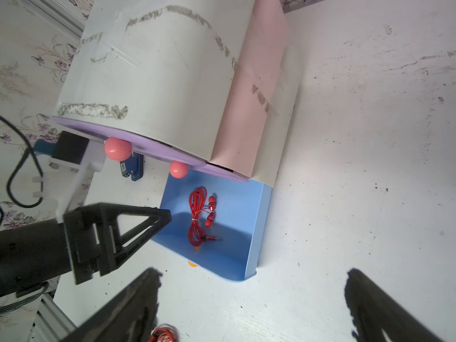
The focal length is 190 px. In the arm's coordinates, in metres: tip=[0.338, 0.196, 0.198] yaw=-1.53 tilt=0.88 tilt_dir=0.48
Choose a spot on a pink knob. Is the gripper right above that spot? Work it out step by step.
Pink knob: pixel (118, 148)
Where the gripper would land: (314, 252)
Offset right in the picture ≈ -0.128 m
Offset up in the picture ≈ 0.087 m
Picture right, in the arm's axes = (cos(yaw), sin(yaw)) = (cos(-1.53), sin(-1.53)) = (0.041, -0.999)
Picture up, in the arm's axes = (-sin(yaw), cos(yaw)) = (0.999, 0.041)
Move = offset right × picture right + offset up × picture up = -0.128 × (0.041, -0.999) + 0.087 × (0.999, 0.041) = (0.082, 0.131) m
Goal = tip + move = (0.338, 0.196) + (0.082, 0.131) = (0.420, 0.327) m
Length of the move = √(0.082² + 0.131²) = 0.155 m
Lined up (within 0.02 m)? 0.155 ≥ 0.02, so no
